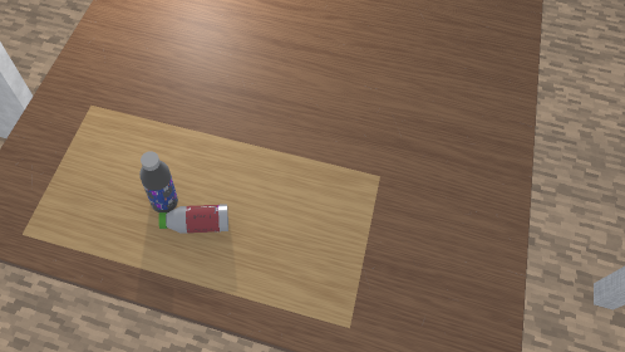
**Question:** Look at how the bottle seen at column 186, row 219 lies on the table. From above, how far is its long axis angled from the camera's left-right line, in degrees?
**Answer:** 5

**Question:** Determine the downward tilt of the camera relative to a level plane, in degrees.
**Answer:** 62

